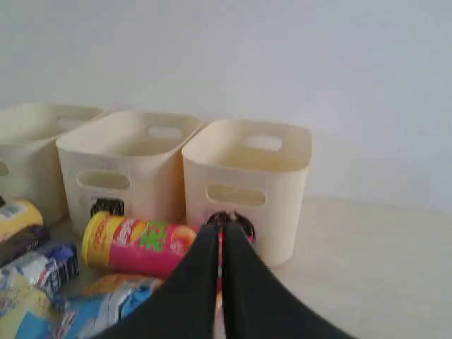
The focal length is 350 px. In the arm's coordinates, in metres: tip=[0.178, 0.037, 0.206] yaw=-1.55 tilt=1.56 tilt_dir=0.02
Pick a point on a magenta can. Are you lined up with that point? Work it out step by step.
Magenta can: at (137, 244)
Where the gripper would land if lowered vertically: below the picture
Offset right in the picture ≈ -0.100 m
Offset up in the picture ≈ 0.261 m
Picture right, in the arm's axes = (cos(yaw), sin(yaw)) = (cos(-1.55), sin(-1.55)) = (0.021, -1.000)
Picture up, in the arm's axes = (-sin(yaw), cos(yaw)) = (1.000, 0.021)
Move = offset right * picture right + offset up * picture up = -0.100 * (0.021, -1.000) + 0.261 * (1.000, 0.021) = (0.259, 0.105) m
Target = tip + move = (0.178, 0.037) + (0.259, 0.105) = (0.437, 0.142) m
Length of the move = sqrt(0.259^2 + 0.105^2) = 0.279 m
Lined up (within 0.02 m)? 0.279 >= 0.02, so no
